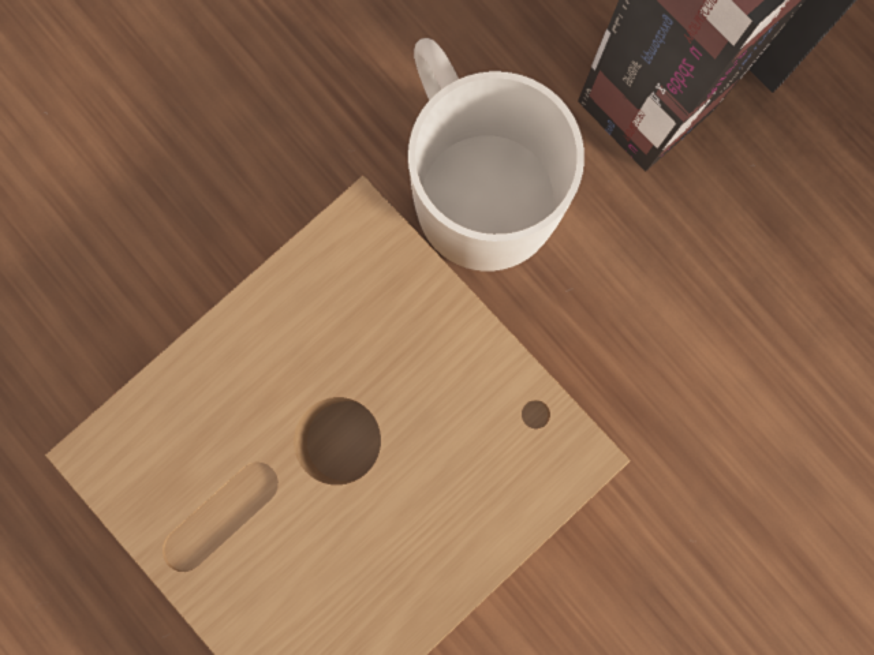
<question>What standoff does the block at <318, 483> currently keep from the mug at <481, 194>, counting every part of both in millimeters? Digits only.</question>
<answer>8</answer>
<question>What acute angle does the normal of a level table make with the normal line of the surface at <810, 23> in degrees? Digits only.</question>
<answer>80</answer>
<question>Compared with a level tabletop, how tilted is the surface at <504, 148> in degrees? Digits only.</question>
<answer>0</answer>
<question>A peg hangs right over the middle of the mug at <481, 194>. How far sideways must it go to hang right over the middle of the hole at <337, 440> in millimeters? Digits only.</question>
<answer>153</answer>
